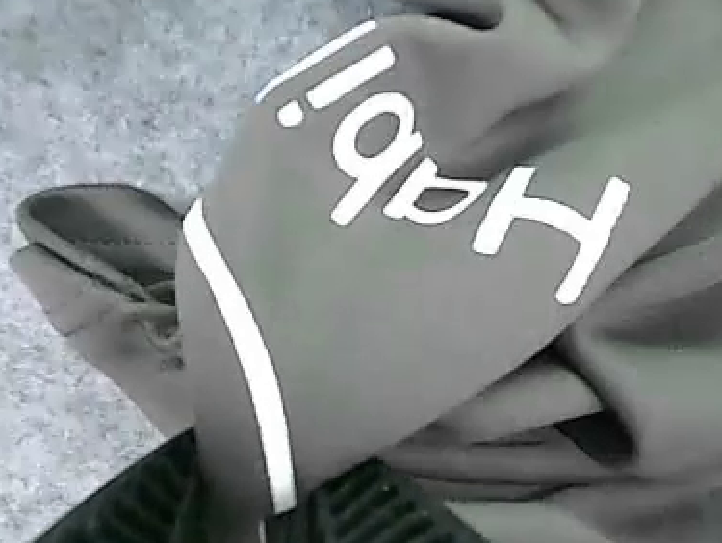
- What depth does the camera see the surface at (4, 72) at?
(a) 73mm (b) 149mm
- b
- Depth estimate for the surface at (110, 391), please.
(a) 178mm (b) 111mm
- a
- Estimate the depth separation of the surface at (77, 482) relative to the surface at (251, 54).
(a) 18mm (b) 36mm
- b
